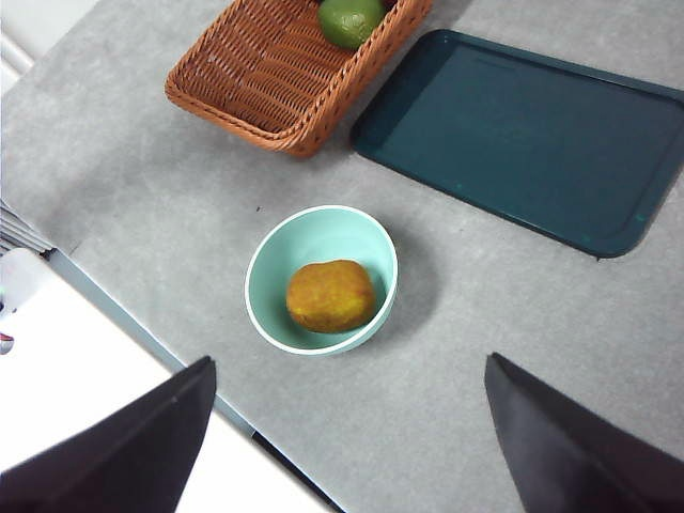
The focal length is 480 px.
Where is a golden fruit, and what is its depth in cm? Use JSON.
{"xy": [329, 296], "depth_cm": 35.9}
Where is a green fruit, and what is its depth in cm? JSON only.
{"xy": [352, 17], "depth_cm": 46.5}
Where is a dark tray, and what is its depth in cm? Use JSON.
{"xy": [524, 133], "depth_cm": 42.0}
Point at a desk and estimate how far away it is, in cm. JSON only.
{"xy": [161, 204], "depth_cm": 50.9}
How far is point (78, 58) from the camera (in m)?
0.670
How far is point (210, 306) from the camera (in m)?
0.439
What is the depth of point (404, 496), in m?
0.329
